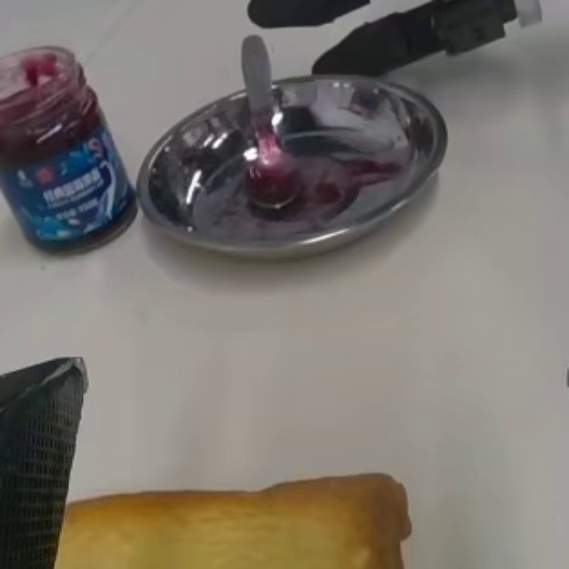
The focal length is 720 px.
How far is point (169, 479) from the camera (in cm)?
23.6
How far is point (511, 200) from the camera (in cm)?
30.4
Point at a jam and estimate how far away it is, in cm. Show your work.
Position in the image: (31, 109)
Endpoints: (4, 56), (98, 245)
Span in the image = √((98 − 4)² + (245 − 56)²) = 211 px
Actual span ≈ 9.1 cm
Depth = focal length × actual span / span in the image = 720 × 9.1 / 211 = 31.1 cm
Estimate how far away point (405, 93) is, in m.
0.326
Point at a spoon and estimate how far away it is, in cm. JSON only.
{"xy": [274, 176], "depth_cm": 32.8}
